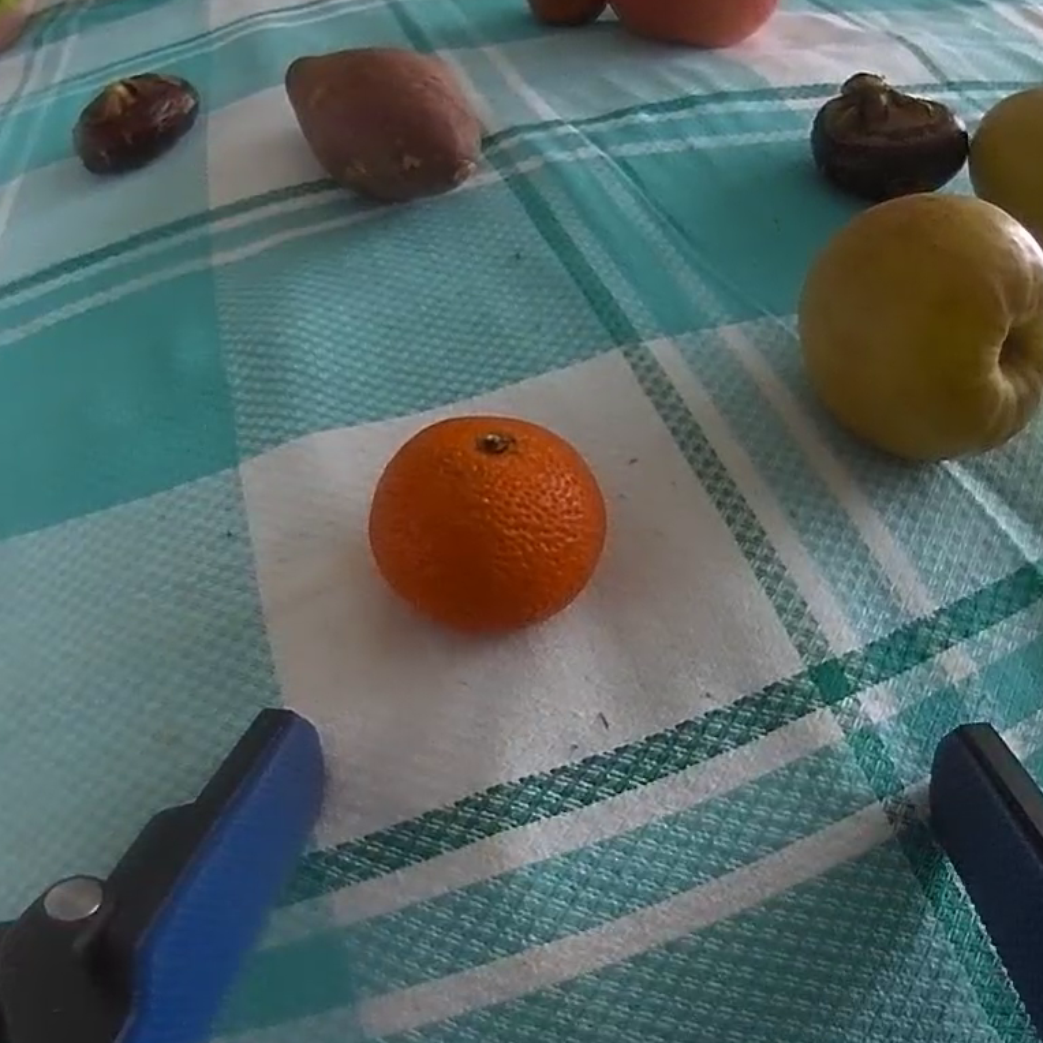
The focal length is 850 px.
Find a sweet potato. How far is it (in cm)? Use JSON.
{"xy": [382, 120], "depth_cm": 18.0}
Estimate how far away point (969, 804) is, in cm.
9.7
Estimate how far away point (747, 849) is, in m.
0.11
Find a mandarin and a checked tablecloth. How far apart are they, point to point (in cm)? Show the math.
Mandarin: at (489, 522), depth ≈ 11.3 cm
Checked tablecloth: at (634, 1027), depth ≈ 9.2 cm
Offset across the image ≈ 6.7 cm
Depth offset = 11.3 - 9.2 = 2.1 cm
Straight-line distance = sqrt(offset across the image^2 + depth offset^2) = sqrt(6.7^2 + 2.1^2) = 7.0 cm
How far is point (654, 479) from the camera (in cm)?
14.8
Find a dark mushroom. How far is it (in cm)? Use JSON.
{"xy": [885, 138], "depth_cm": 19.9}
